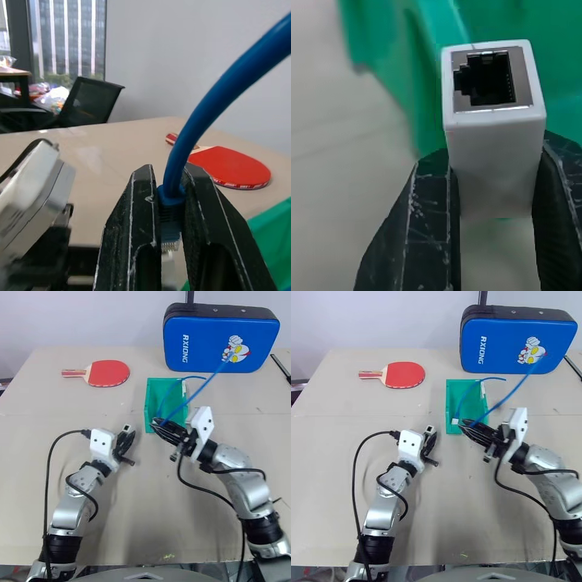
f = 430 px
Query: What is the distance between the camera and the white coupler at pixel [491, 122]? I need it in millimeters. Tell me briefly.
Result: About 75 millimetres from the camera.
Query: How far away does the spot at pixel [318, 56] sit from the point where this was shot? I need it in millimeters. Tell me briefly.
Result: Close to 267 millimetres.
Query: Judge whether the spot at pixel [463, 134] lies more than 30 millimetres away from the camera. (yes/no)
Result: Yes
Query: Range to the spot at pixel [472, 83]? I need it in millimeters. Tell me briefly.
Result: 86 millimetres.
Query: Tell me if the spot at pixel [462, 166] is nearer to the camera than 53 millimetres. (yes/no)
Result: No
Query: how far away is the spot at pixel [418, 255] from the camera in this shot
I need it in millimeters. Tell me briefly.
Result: Close to 62 millimetres.
